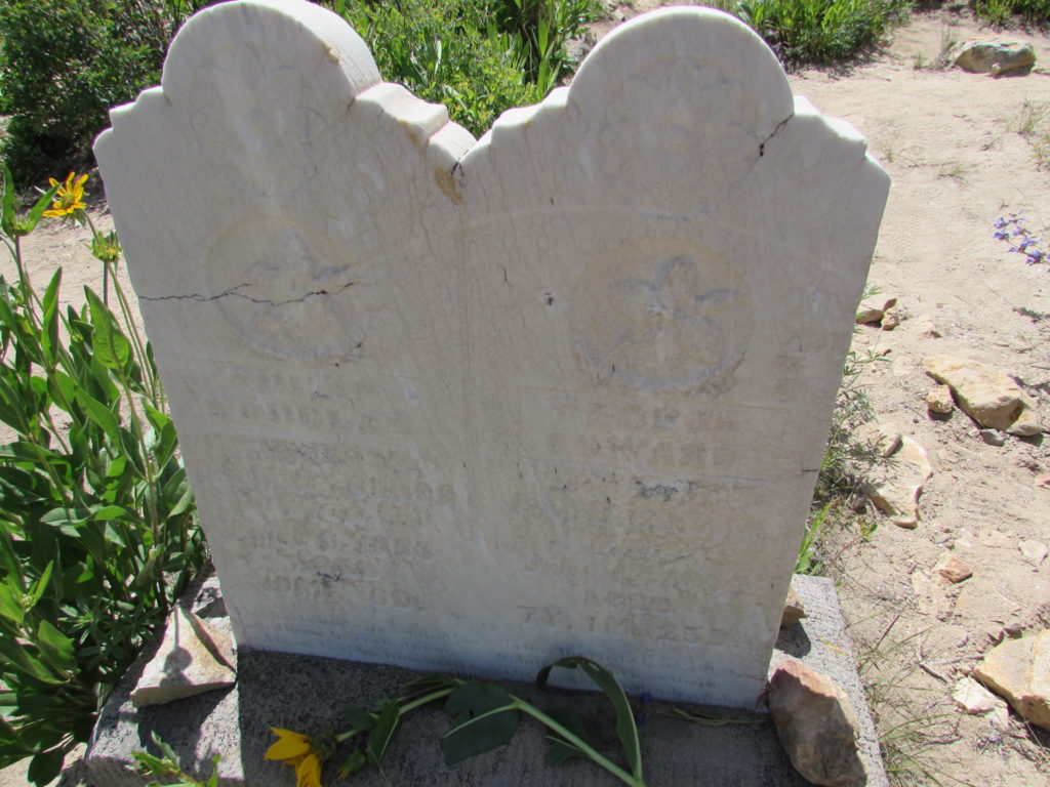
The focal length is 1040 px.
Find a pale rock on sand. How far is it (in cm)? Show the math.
Location: (985, 394)
Edges: (926, 358), (1041, 429)
Apparent span = sqrt((1041 - 926)^2 + (429 - 358)^2) = 135 px
Physical span: about 17.0 cm
Distance = focal length * physical span / apparent span = 1040 * 17.0 / 135 = 131.0 cm
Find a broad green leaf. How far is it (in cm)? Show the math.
Location: (613, 697)
Edges: (569, 656), (641, 777)
Apparent span = sqrt((641 - 569)^2 + (777 - 656)^2) = 141 px
Physical span: about 11.2 cm
Distance = focal length * physical span / apparent span = 1040 * 11.2 / 141 = 82.6 cm
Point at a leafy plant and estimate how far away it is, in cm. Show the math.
Location: (845, 431)
Edges: (835, 498), (866, 349)
Apparent span = sqrt((866 - 835)^2 + (498 - 349)^2) = 152 px
Physical span: about 18.5 cm
Distance = focal length * physical span / apparent span = 1040 * 18.5 / 152 = 126.6 cm
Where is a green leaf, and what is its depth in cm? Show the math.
Location: (50, 319)
Edges: (48, 364), (54, 268)
Apparent span = sqrt((54 - 48)^2 + (364 - 268)^2) = 96 px
Physical span: about 8.3 cm
Distance = focal length * physical span / apparent span = 1040 * 8.3 / 96 = 89.9 cm
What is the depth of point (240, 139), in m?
0.727
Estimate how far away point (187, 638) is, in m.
0.918
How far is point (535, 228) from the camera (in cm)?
72.6
